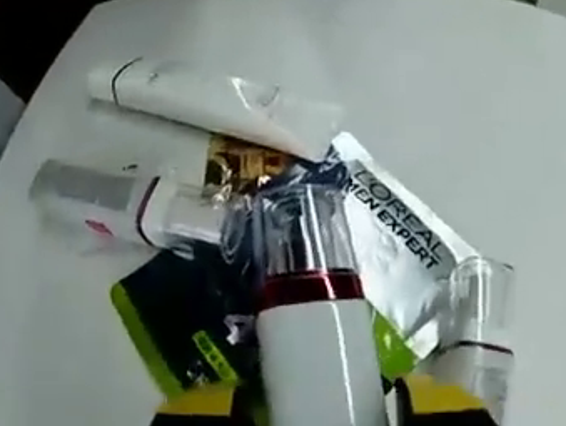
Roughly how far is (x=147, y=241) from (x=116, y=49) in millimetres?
246

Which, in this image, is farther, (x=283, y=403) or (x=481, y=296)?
(x=481, y=296)

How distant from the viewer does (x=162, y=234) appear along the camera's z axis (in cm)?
15.1

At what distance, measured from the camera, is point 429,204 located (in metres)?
0.18

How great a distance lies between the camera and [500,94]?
0.817 feet

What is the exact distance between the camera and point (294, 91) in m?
0.24

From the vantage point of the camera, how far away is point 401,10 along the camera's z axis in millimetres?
335

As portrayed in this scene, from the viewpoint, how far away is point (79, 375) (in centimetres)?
13.4

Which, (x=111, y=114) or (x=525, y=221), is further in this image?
(x=111, y=114)

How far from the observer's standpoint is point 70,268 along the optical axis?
0.542 feet

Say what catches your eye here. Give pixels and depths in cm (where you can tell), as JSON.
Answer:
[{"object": "clear-capped small bottle", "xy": [459, 334]}, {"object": "long white tube", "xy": [192, 101], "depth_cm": 20.3}, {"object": "green-and-black sachet", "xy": [167, 318], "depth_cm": 14.8}]

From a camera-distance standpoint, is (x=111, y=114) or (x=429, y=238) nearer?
(x=429, y=238)

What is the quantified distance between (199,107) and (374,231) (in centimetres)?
12.5

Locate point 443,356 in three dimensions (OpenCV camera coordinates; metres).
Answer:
(0.065, 0.059, 0.125)

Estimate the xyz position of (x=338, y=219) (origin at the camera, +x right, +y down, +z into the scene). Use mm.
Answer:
(22, 3, 140)

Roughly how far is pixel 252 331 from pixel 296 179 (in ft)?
0.27

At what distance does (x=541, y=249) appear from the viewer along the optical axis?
165mm

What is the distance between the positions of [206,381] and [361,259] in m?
0.09
